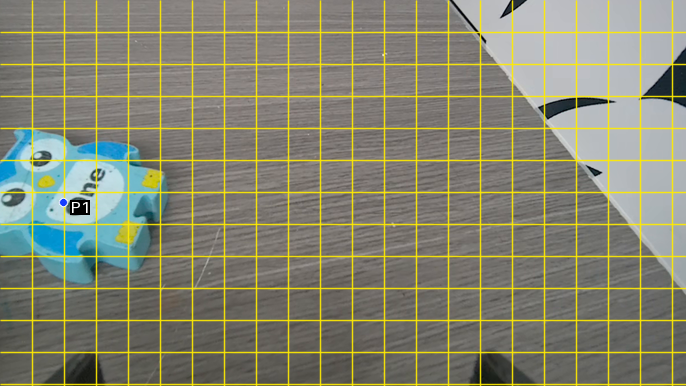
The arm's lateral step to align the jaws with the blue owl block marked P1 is 8.8 cm left.
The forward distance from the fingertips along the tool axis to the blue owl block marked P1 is 6.7 cm.
